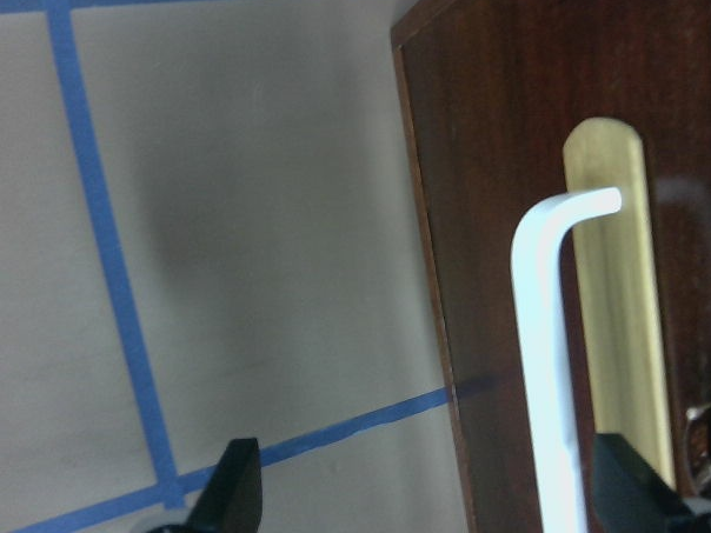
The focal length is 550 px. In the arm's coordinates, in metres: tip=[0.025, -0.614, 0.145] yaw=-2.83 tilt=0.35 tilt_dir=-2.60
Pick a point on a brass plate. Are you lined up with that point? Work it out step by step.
Brass plate: at (603, 150)
Going straight down, the gripper lands at: (315, 350)
Error right in the picture: about 0.058 m
Error up in the picture: about 0.088 m
Picture right, in the arm's axes = (cos(yaw), sin(yaw)) = (cos(-2.83), sin(-2.83)) = (-0.952, -0.307)
Picture up, in the arm's axes = (-sin(yaw), cos(yaw)) = (0.307, -0.952)
Move = error right * picture right + error up * picture up = 0.058 * (-0.952, -0.307) + 0.088 * (0.307, -0.952) = (-0.028, -0.102) m
Goal = tip + move = (0.025, -0.614) + (-0.028, -0.102) = (-0.003, -0.716) m
Distance to move = sqrt((-0.028)^2 + (-0.102)^2) = 0.106 m
Lined up (within 0.02 m)? 0.106 >= 0.02, so no
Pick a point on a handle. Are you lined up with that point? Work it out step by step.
Handle: at (543, 227)
Going straight down, the gripper lands at: (315, 350)
Error right in the picture: about 0.033 m
Error up in the picture: about 0.064 m
Picture right, in the arm's axes = (cos(yaw), sin(yaw)) = (cos(-2.83), sin(-2.83)) = (-0.952, -0.307)
Picture up, in the arm's axes = (-sin(yaw), cos(yaw)) = (0.307, -0.952)
Move = error right * picture right + error up * picture up = 0.033 * (-0.952, -0.307) + 0.064 * (0.307, -0.952) = (-0.012, -0.071) m
Goal = tip + move = (0.025, -0.614) + (-0.012, -0.071) = (0.013, -0.685) m
Distance to move = sqrt((-0.012)^2 + (-0.071)^2) = 0.072 m
Lined up (within 0.02 m)? 0.072 >= 0.02, so no
